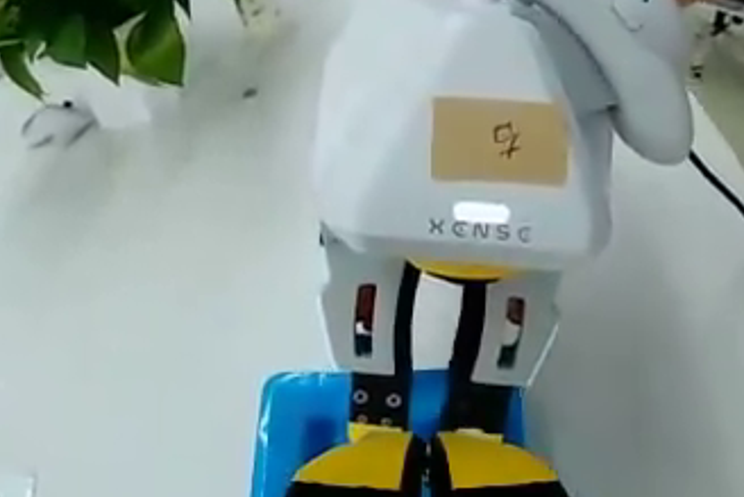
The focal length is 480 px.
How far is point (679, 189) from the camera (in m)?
0.36
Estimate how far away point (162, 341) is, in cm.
28.8
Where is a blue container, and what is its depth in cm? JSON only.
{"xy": [305, 407], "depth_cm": 23.2}
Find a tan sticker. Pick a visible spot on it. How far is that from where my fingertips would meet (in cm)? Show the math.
Where the fingertips would meet: at (435, 444), depth: about 11.6 cm
Tan sticker: at (486, 137), depth: about 8.7 cm
Forward = object depth - fingertip depth = 8.7 - 11.6 = -2.9 cm
Right of the fingertips: about 0.8 cm
Down from the fingertips: about -7.4 cm
Total distance = sqrt(forward^2 + right^2 + down^2) = sqrt((-2.9)^2 + 0.8^2 + (-7.4)^2) = 8.0 cm
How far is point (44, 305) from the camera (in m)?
0.31
